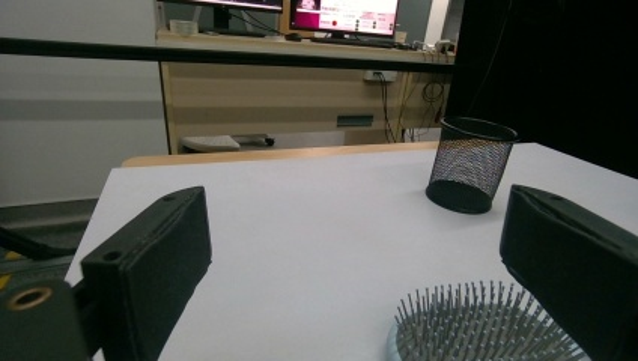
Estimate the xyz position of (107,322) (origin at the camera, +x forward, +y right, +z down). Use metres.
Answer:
(0.061, -0.040, 0.027)

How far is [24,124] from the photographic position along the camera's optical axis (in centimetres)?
118.2

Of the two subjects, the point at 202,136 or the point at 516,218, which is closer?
the point at 516,218

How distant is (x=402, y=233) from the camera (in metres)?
0.34

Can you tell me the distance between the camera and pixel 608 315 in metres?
0.07

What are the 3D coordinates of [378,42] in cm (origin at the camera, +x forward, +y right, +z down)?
(181.2, 32.6, -76.8)

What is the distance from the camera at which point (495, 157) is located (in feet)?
1.21

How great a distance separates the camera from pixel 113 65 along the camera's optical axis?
47.47 inches

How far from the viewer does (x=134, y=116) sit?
130.3cm

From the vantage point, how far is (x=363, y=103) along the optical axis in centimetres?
169.7

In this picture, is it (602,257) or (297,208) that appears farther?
(297,208)

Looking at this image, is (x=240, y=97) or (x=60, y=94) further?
(x=240, y=97)

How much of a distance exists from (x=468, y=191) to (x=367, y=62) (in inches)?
39.38

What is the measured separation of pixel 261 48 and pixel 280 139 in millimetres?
1029

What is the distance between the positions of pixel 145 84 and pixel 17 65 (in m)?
0.38

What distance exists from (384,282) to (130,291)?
0.24 meters

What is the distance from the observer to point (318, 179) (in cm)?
44.6

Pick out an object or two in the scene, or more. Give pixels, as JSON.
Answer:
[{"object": "mesh cup", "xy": [470, 163]}]
